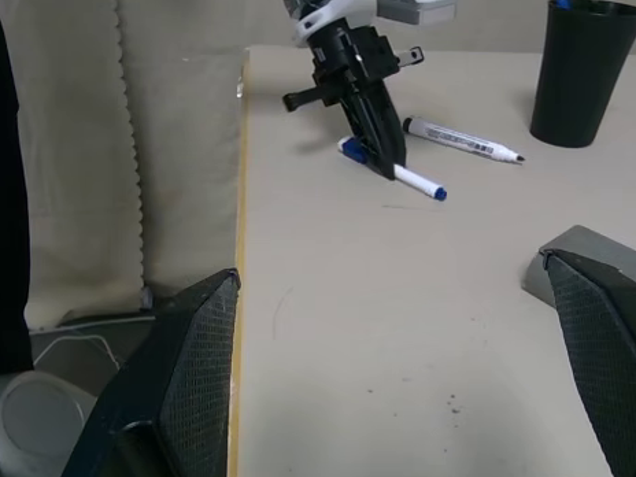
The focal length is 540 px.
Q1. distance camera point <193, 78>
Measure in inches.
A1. 46.5 in

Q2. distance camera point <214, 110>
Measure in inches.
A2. 48.1 in

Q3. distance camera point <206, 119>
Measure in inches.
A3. 48.5 in

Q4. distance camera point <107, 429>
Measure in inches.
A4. 3.1 in

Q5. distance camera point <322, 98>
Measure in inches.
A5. 16.4 in

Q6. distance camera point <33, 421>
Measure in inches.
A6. 15.0 in

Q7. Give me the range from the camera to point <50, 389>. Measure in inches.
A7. 15.9 in

